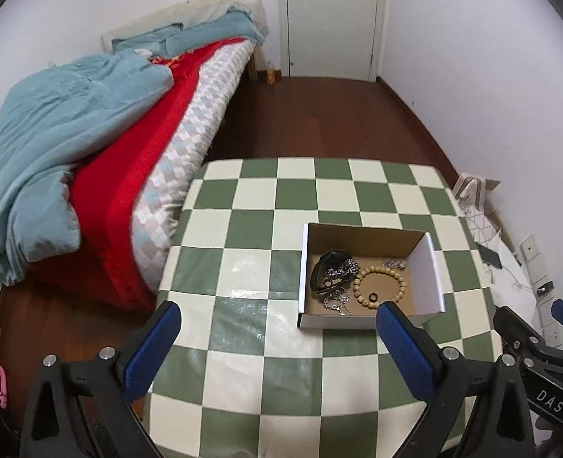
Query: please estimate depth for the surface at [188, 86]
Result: 27.8 inches
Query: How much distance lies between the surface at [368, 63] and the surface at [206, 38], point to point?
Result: 58.8 inches
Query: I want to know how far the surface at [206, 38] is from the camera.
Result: 49.8 inches
